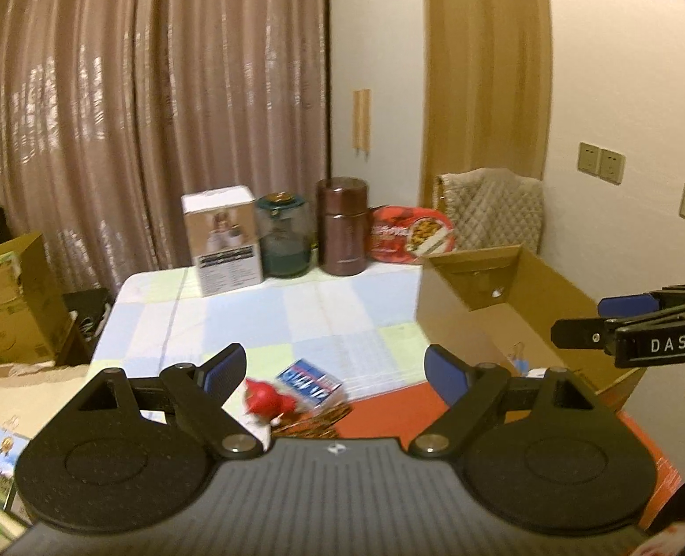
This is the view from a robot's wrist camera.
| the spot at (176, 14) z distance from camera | 0.934 m |
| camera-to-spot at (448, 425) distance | 0.068 m |
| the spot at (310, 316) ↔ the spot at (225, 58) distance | 1.250 m |
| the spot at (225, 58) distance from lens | 1.138 m |
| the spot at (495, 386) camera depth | 0.085 m |
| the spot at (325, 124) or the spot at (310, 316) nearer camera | The spot at (310, 316) |
